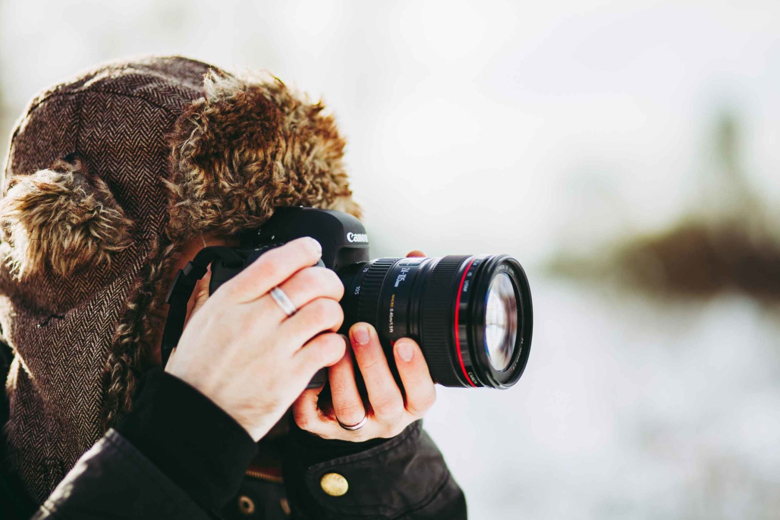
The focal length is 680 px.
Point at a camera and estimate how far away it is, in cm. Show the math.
Pixel: (393, 296)
Edge pixels: (199, 253), (530, 330)
Size in pixels = √((530 − 199)² + (330 − 253)²) = 340 px
Real size ≈ 22.0 cm
Depth = focal length × real size / size in pixels = 680 × 22.0 / 340 = 44.0 cm
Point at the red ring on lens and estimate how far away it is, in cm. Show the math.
Pixel: (456, 323)
Edge pixels: (470, 384), (472, 258)
Size in pixels = √((472 − 470)² + (384 − 258)²) = 126 px
Real size ≈ 7.9 cm
Depth = focal length × real size / size in pixels = 680 × 7.9 / 126 = 42.6 cm
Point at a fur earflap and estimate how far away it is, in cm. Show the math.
Pixel: (253, 157)
Edge pixels: (172, 171), (343, 141)
Size in pixels = √((343 − 172)² + (171 − 141)²) = 174 px
Real size ≈ 12.1 cm
Depth = focal length × real size / size in pixels = 680 × 12.1 / 174 = 47.3 cm
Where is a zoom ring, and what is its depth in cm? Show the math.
Pixel: (442, 322)
Edge pixels: (442, 383), (444, 256)
Size in pixels = √((444 − 442)² + (383 − 256)²) = 127 px
Real size ≈ 7.9 cm
Depth = focal length × real size / size in pixels = 680 × 7.9 / 127 = 42.3 cm
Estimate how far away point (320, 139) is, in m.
0.528
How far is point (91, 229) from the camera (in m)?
0.437
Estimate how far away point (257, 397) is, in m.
0.378
